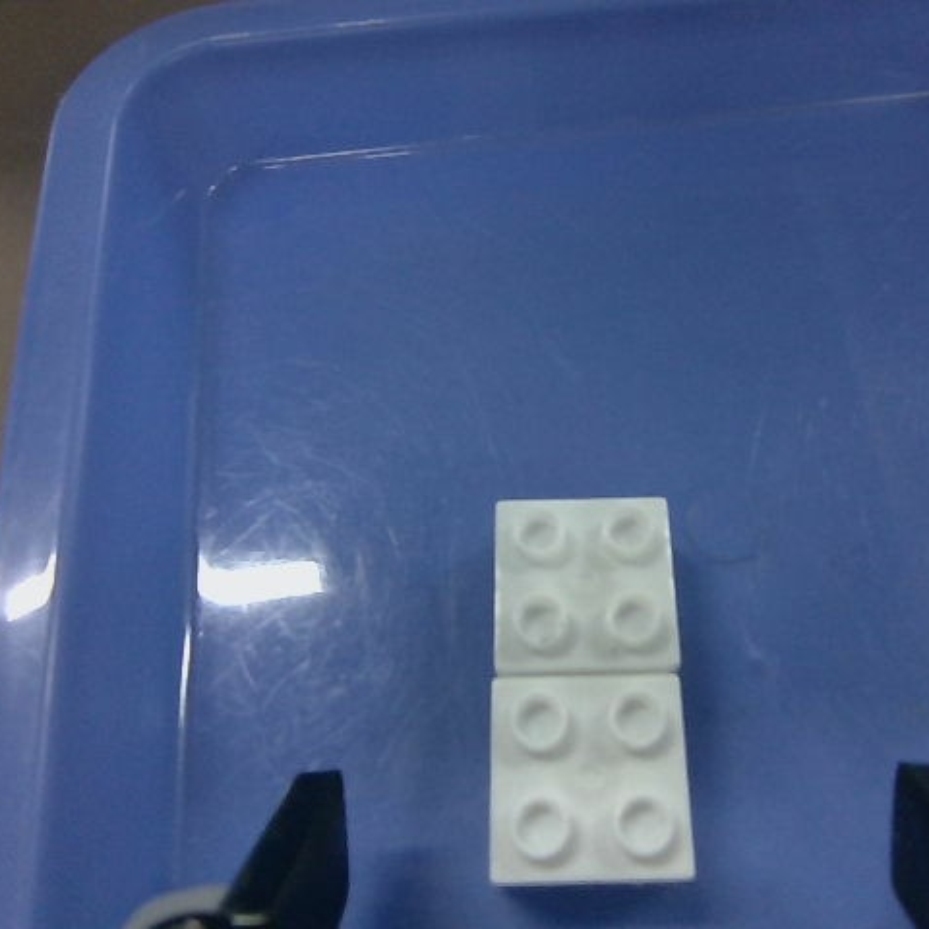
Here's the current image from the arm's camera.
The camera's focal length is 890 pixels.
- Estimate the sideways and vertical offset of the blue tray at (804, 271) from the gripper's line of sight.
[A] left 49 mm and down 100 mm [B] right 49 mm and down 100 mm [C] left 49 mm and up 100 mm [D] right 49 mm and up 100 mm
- D
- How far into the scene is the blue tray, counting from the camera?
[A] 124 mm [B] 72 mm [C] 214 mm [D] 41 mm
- C
